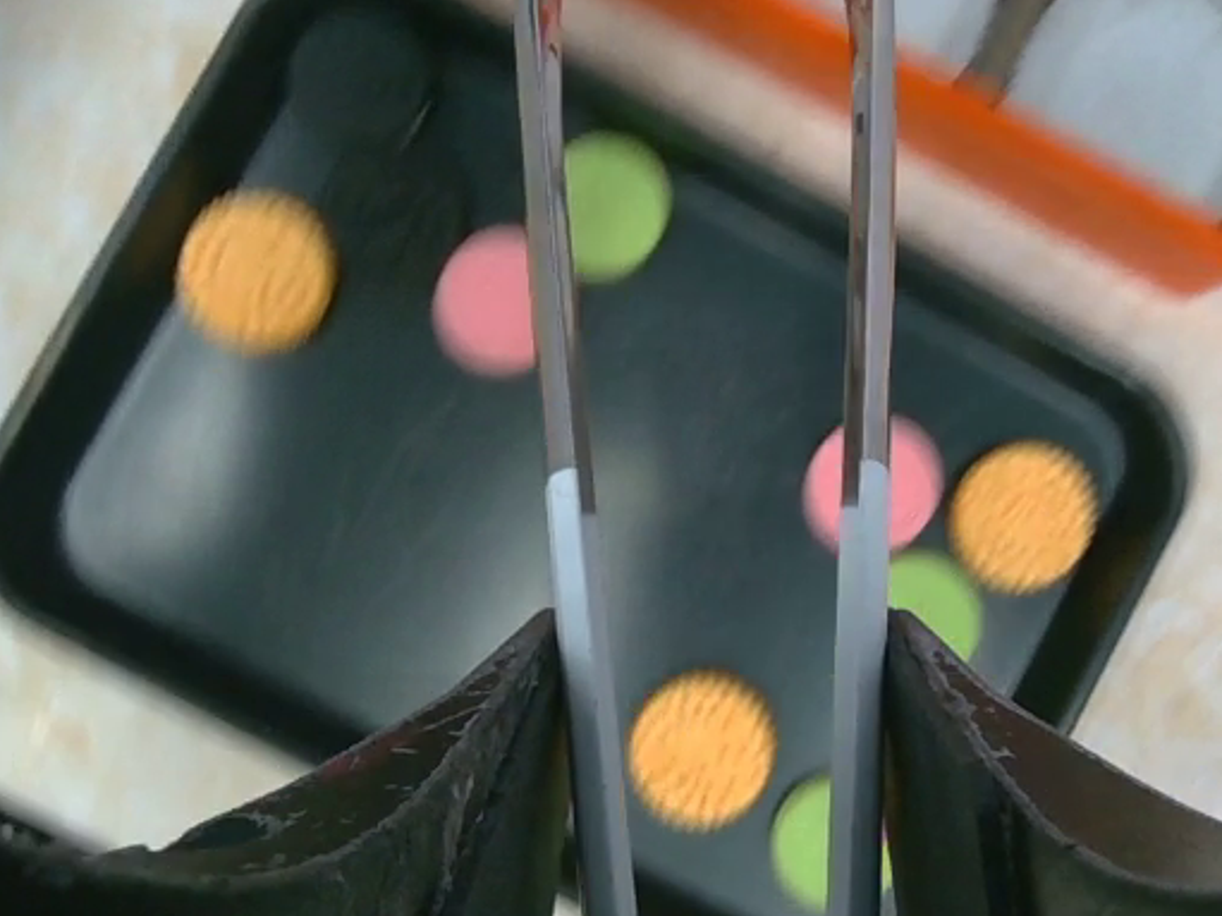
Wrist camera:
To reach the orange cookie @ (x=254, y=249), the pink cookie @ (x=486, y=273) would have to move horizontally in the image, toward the left.
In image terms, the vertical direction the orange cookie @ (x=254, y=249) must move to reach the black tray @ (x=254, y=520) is down.
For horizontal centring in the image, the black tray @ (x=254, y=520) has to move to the right.
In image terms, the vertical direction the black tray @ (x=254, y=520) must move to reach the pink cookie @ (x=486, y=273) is up.
